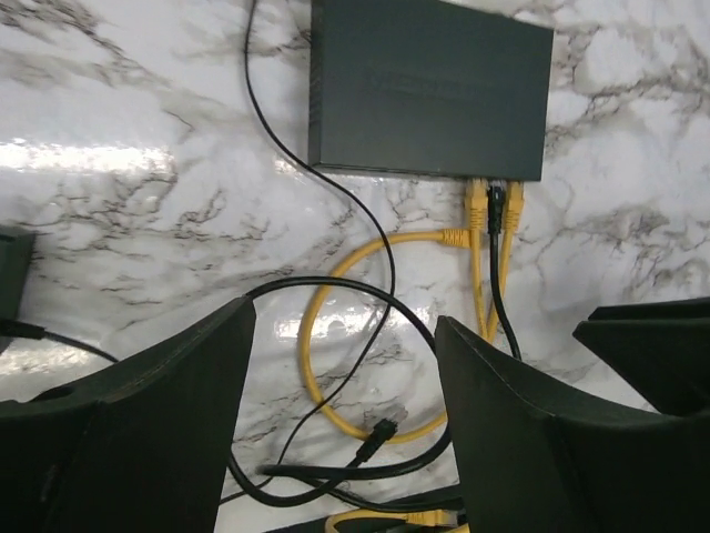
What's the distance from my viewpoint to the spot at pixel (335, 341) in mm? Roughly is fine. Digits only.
280
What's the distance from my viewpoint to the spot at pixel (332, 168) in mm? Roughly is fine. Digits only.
251
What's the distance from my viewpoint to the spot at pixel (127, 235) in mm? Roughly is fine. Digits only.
227
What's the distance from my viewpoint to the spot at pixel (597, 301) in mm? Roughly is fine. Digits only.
368
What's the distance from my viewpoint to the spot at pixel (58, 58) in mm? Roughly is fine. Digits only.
205
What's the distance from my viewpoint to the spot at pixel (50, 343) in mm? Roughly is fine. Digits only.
220
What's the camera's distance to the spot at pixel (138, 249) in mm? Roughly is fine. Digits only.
229
